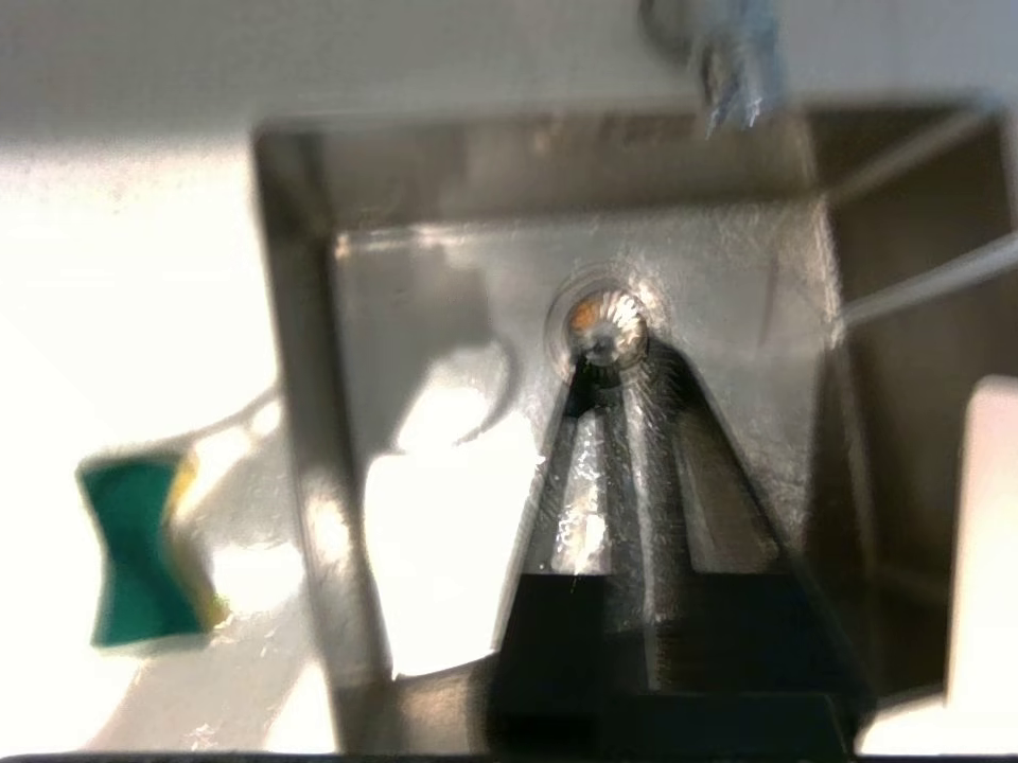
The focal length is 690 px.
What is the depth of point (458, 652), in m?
0.62
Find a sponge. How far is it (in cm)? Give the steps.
Location: (157, 602)
Edges: (133, 457), (159, 635)
Apparent size = √((159 - 133)² + (635 - 457)²) = 180 px
Real size ≈ 9.2 cm
Distance = focal length · real size / apparent size = 690 · 9.2 / 180 = 35.3 cm
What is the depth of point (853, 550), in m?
0.68
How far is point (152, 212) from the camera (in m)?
0.35
